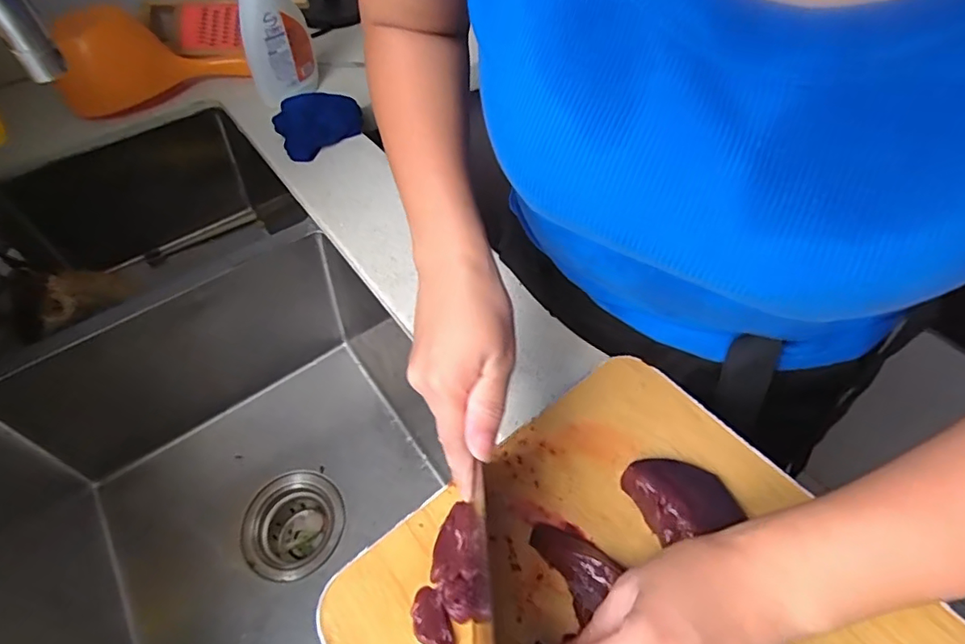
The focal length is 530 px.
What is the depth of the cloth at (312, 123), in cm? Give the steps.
Endpoints: (284, 147), (360, 107)
Real size ≈ 10.8 cm
Size in the image = sqrt((360 - 284)^2 + (147 - 107)^2) = 86 px
Depth = focal length * real size / size in the image = 530 * 10.8 / 86 = 66.6 cm
